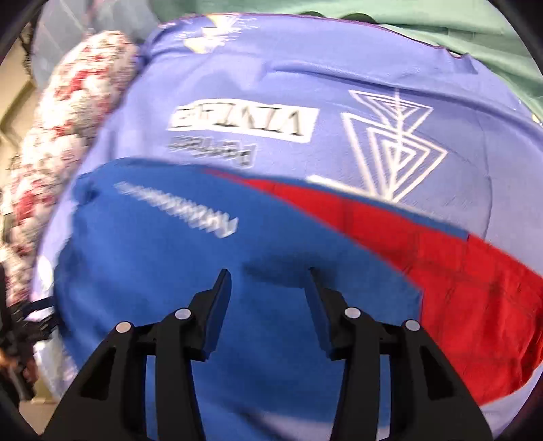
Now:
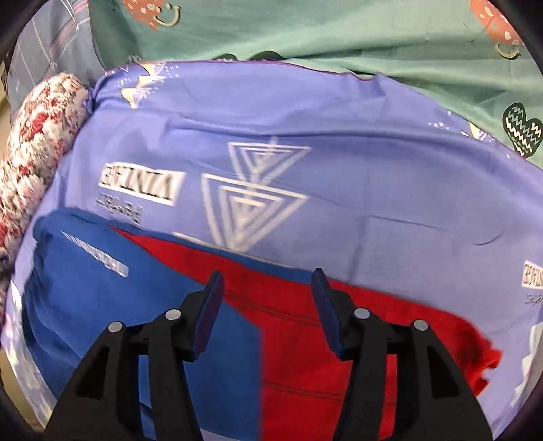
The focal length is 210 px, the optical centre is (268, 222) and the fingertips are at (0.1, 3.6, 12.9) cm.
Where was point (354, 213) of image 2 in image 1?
[482, 173]
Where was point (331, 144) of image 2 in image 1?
[449, 107]
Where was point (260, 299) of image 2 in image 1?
[424, 254]
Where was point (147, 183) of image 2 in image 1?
[261, 118]
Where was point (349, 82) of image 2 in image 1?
[444, 56]
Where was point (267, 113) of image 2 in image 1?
[380, 68]
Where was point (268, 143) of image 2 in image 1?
[392, 96]
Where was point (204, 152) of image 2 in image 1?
[325, 94]
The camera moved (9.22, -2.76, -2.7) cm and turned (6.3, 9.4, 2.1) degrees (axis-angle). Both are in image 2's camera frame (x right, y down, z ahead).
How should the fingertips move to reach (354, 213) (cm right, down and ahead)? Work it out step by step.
Match in image 1: (482, 173)
Lens distortion: too large to triangulate
Depth ≈ 16.6 cm
Right of the camera ≈ 7.3 cm
Down from the camera ≈ -0.8 cm
From the fingertips = (right, down, depth) - fingertips = (7.3, -0.8, 16.6) - (0.1, 3.6, 12.9) = (7.2, -4.4, 3.7) cm
Between the fingers? no
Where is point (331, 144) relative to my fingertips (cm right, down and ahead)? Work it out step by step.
Match in image 1: (449, 107)
Lens distortion: too large to triangulate
Depth ≈ 19.1 cm
Right of the camera ≈ 6.2 cm
Down from the camera ≈ -7.7 cm
From the fingertips = (right, down, depth) - fingertips = (6.2, -7.7, 19.1) - (0.1, 3.6, 12.9) = (6.1, -11.3, 6.2) cm
Between the fingers? no
